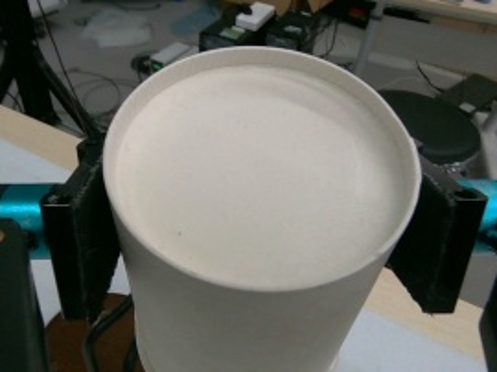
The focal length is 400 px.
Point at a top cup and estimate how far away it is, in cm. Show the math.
Position in the image: (256, 227)
Edges: (116, 224), (405, 224)
Size in pixels = 405 - 116 = 289 px
Physical size: about 5.3 cm
Depth = focal length * physical size / size in pixels = 400 * 5.3 / 289 = 7.3 cm
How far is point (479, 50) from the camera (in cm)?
157.3
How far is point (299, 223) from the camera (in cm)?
7.6
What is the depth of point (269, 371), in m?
0.086
